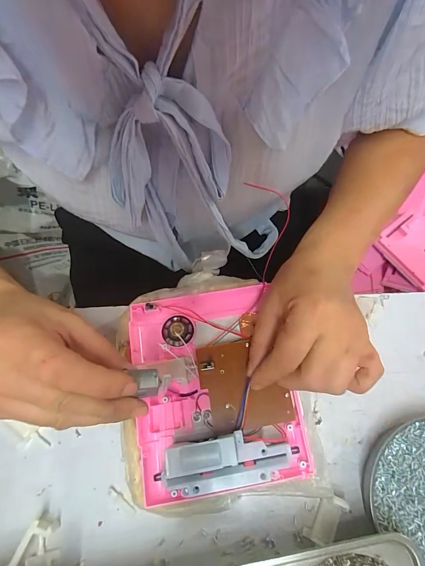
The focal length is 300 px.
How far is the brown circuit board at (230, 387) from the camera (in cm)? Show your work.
Opposite edges: (226, 341), (250, 432)
True size ≈ 8.1 cm
Size in pixels = √((250 - 226)² + (432 - 341)²) = 94 px
Depth = focal length × true size / size in pixels = 300 × 8.1 / 94 = 25.9 cm
